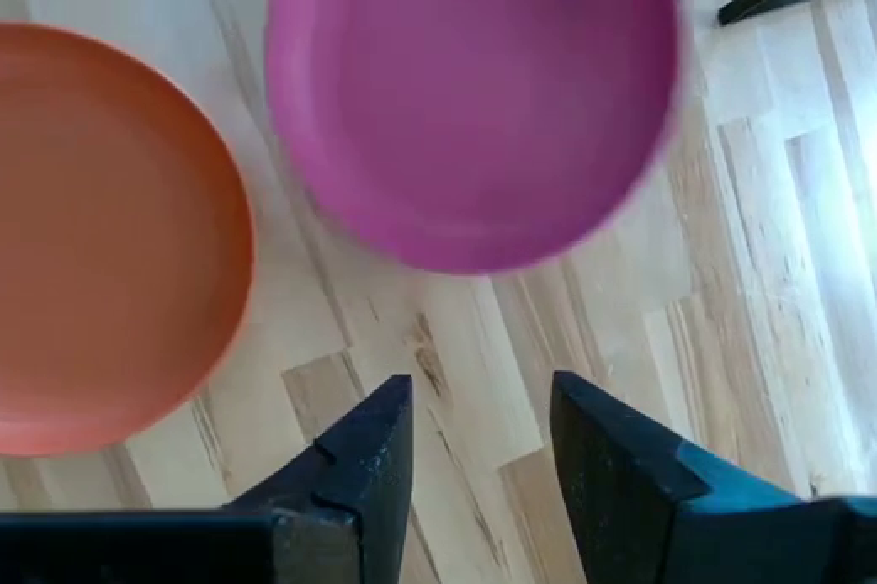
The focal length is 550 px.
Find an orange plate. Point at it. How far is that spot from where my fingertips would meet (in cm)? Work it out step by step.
Where the fingertips would meet: at (487, 397), depth: about 10.9 cm
Orange plate: at (71, 221), depth: about 27.5 cm
Ahead = object depth - fingertip depth = 27.5 - 10.9 = 16.6 cm
Right of the fingertips: about -19.5 cm
Down from the fingertips: about -6.1 cm
Straight-line distance = sqrt(ahead^2 + right^2 + down^2) = sqrt(16.6^2 + (-19.5)^2 + (-6.1)^2) = 26.3 cm
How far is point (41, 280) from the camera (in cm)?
27.4
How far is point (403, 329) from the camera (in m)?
0.320
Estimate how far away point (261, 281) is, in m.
0.301
